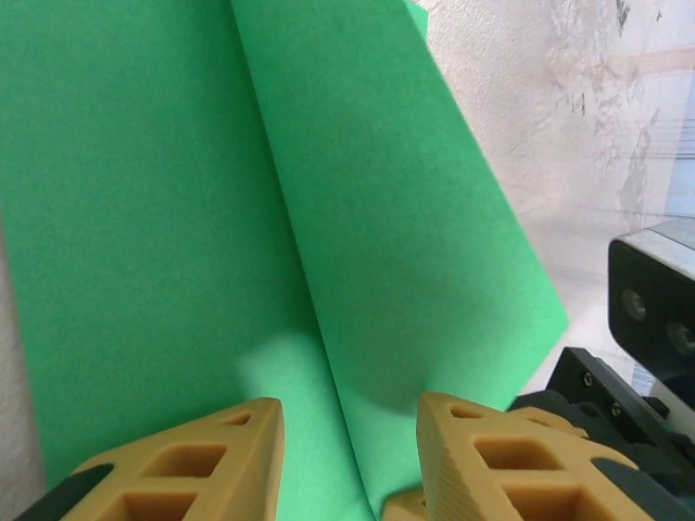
Out of the spot at pixel <554, 131> and the spot at pixel <339, 415>, which is closer in? Answer in a sentence.
In this photo, of the spot at pixel <554, 131> and the spot at pixel <339, 415>, the one closer to the camera is the spot at pixel <339, 415>.
Looking at this photo, what's the depth of the spot at pixel <422, 167>? Answer in a sentence.
From the lens, the spot at pixel <422, 167> is about 7.9 cm away.
checking depth order, the spot at pixel <30, 382> or the spot at pixel <328, 319> nearer the camera? Answer in a sentence.
Between the spot at pixel <328, 319> and the spot at pixel <30, 382>, the nearer to the camera turns out to be the spot at pixel <30, 382>.
What's the camera's distance to the spot at pixel <47, 117>? Answer in a sentence.
Measured from the camera, the spot at pixel <47, 117> is 6.2 cm away.
What is the depth value of the spot at pixel <149, 22>? Use a full sentence.
The distance from the camera to the spot at pixel <149, 22> comes out to 6.9 cm.
Give an estimate of the distance between the spot at pixel <149, 22> and the spot at pixel <30, 382>. Answer in a sentence.
The Euclidean distance from the spot at pixel <149, 22> to the spot at pixel <30, 382> measures 6.1 cm.
